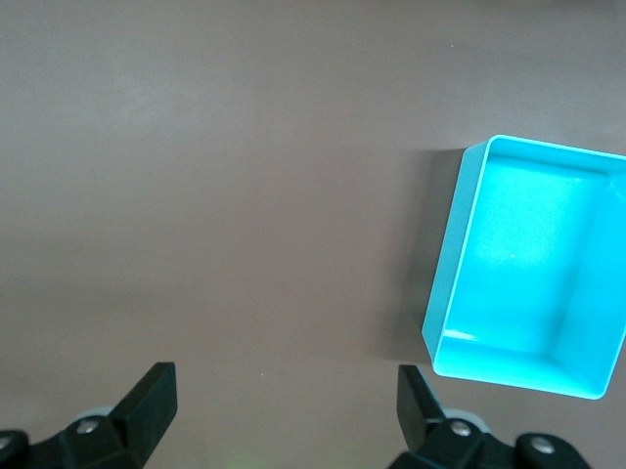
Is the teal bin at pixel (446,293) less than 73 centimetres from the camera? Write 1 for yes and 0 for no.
1

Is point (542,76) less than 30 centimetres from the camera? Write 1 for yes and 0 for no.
0

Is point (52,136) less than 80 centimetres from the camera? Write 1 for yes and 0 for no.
1

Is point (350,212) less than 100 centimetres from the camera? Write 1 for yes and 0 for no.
1

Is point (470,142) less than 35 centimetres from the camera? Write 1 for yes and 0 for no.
0

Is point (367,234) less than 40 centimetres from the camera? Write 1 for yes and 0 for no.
0

